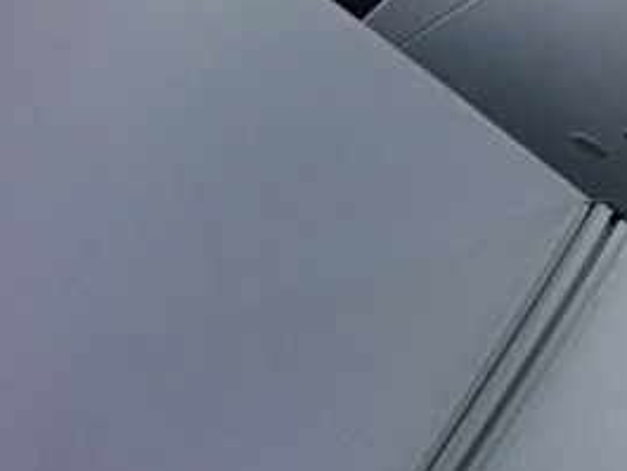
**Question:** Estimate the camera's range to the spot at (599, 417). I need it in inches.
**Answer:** 18.7 in

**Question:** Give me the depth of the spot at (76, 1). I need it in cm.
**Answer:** 51.5 cm

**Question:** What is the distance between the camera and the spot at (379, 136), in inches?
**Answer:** 22.0 in

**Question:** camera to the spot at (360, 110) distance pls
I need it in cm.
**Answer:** 55.7 cm

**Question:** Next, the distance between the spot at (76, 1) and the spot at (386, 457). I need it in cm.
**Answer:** 38.2 cm

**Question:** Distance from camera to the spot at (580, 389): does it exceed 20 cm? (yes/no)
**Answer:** Yes

